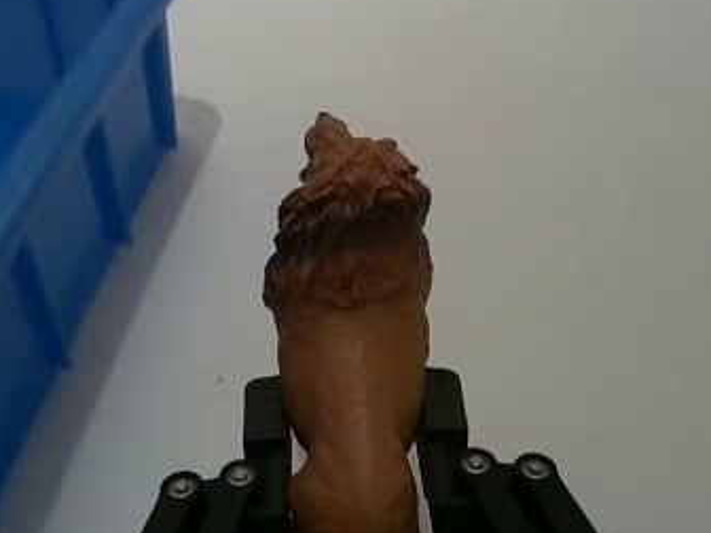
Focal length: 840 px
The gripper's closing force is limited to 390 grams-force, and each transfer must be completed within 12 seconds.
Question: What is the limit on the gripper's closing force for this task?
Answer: The closing force is limited to 390 grams-force.

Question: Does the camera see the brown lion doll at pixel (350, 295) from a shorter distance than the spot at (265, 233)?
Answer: Yes.

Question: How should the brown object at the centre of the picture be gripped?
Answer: Gently, by the sides of its body

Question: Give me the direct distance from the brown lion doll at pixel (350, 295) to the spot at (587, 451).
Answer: 4.1 inches.

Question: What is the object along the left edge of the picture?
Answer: It is a blue plastic bin.

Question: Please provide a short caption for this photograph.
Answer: Toy lion between gripper jaws

